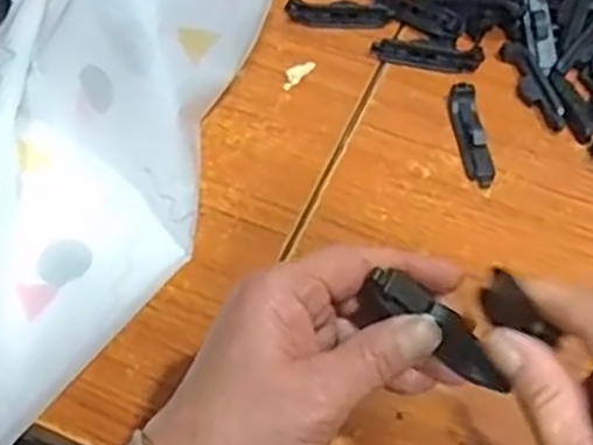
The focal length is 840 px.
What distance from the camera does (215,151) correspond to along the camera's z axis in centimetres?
53.4

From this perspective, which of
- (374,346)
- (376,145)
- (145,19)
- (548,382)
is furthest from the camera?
(376,145)

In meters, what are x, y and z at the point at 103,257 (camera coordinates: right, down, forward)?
(-0.112, 0.020, 0.485)

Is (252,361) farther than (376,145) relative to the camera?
No

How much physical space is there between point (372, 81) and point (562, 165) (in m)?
0.14

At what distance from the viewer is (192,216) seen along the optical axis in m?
0.49

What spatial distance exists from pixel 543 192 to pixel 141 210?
0.820 feet

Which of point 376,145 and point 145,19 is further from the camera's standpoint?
point 376,145

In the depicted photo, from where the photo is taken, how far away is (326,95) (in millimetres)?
568

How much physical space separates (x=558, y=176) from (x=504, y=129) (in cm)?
4.6

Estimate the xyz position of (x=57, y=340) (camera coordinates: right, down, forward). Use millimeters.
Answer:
(-130, 64, 456)

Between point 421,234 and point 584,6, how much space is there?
0.21 meters

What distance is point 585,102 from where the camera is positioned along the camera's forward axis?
56.8 cm

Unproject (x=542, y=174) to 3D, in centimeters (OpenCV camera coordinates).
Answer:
(15.7, -3.1, 54.0)

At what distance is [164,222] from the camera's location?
19.02 inches

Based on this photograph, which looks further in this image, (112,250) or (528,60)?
(528,60)

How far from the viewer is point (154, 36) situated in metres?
0.45

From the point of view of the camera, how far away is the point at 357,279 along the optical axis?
34.3cm

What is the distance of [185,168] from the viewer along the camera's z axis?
477mm

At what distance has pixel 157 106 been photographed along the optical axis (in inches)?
18.34

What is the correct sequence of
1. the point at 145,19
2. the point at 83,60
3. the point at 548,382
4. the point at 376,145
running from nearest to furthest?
the point at 548,382 < the point at 145,19 < the point at 83,60 < the point at 376,145

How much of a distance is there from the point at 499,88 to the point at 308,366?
1.047 ft

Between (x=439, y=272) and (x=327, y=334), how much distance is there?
5.4 cm
